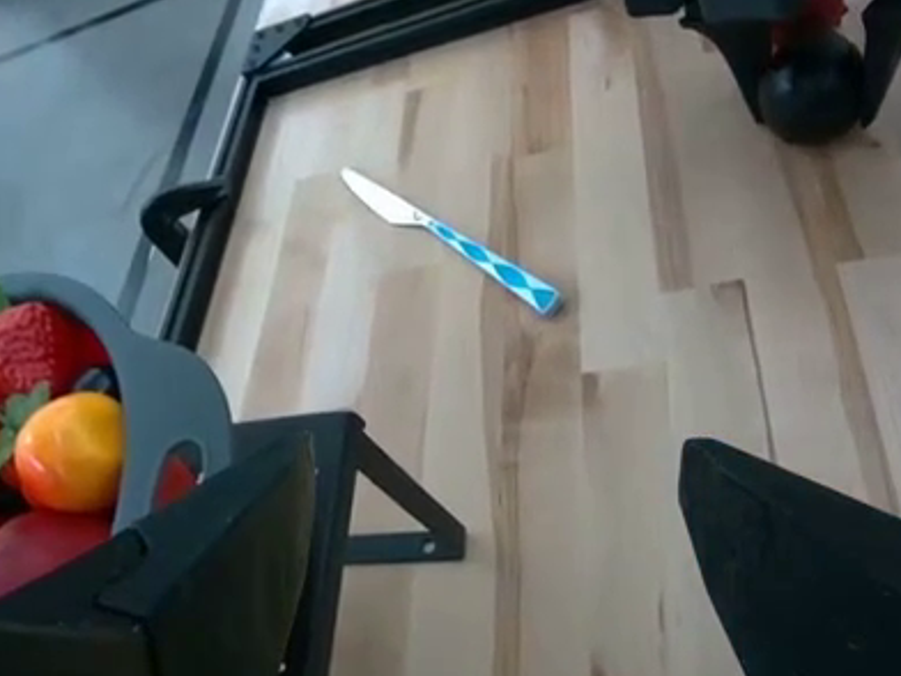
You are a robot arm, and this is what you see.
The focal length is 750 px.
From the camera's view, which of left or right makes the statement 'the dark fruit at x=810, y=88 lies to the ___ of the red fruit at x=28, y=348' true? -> right
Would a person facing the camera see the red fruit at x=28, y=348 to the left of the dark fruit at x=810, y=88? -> no
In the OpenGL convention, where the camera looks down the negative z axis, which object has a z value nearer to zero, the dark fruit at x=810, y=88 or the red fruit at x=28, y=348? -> the red fruit
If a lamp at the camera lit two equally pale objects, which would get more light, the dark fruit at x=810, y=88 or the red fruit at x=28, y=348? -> the red fruit
